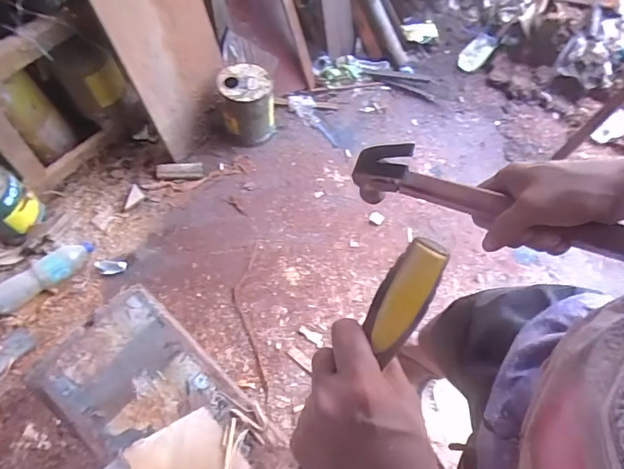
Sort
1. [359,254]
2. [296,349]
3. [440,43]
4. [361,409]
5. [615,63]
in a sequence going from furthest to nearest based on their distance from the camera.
[440,43] > [615,63] > [359,254] > [296,349] > [361,409]

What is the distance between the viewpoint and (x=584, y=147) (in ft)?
5.14

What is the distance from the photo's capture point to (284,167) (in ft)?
5.06

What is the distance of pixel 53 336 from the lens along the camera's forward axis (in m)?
1.28

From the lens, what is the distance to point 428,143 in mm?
1634

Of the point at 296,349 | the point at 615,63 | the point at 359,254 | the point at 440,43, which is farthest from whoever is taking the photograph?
the point at 440,43

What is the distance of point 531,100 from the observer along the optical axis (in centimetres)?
169.1

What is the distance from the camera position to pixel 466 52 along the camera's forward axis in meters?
1.82

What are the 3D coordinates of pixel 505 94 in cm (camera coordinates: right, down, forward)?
(71.5, -51.5, 172.1)

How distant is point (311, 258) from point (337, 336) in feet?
3.59

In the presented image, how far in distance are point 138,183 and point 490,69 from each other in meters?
1.34

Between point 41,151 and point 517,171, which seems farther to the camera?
point 41,151

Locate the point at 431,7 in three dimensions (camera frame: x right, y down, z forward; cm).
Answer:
(51.4, -97.8, 200.8)

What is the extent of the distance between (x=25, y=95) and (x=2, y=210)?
32.9 centimetres

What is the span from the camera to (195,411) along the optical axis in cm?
40.4

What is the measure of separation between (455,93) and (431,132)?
212 millimetres

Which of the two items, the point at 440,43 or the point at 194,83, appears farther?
the point at 440,43

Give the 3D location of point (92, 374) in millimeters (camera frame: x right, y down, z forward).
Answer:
(-199, 127, 423)

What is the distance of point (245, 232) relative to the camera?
142.6cm

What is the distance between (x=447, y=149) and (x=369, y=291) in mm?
632

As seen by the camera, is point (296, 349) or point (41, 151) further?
point (41, 151)

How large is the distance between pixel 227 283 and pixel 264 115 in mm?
538

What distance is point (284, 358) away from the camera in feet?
4.11
